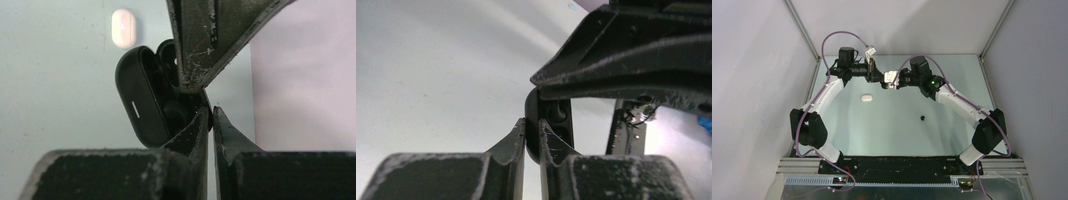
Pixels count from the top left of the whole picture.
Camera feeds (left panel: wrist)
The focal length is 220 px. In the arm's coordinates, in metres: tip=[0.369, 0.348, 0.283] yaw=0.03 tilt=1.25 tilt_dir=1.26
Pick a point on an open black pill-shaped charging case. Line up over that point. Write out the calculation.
Open black pill-shaped charging case: at (142, 96)
Spot straight below the gripper: (88, 124)
Error right in the picture: about -0.049 m, ignoring height (the point only appears right of the landing spot because of the viewpoint)
Error up in the picture: about 0.004 m
Picture right, in the arm's axes = (cos(yaw), sin(yaw)) = (cos(0.03), sin(0.03)) = (1.000, 0.030)
Picture up, in the arm's axes = (-sin(yaw), cos(yaw)) = (-0.030, 1.000)
Move = error right * picture right + error up * picture up = -0.049 * (1.000, 0.030) + 0.004 * (-0.030, 1.000) = (-0.049, 0.003) m
Target = tip + move = (0.369, 0.348) + (-0.049, 0.003) = (0.320, 0.351) m
Length of the move = sqrt((-0.049)^2 + 0.003^2) = 0.049 m
Lined up before moving (within 0.02 m)? 0.049 >= 0.02, so no
